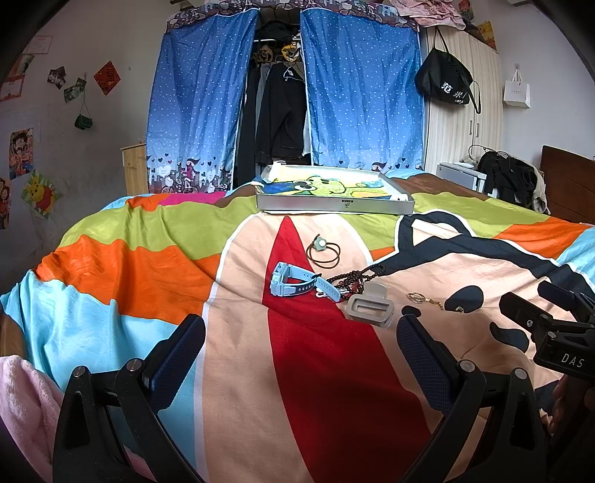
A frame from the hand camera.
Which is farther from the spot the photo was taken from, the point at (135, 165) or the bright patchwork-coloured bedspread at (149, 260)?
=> the point at (135, 165)
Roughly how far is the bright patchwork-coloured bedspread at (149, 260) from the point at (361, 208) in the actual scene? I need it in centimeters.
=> 42.9 cm
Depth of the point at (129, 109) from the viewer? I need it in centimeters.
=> 161.1 cm
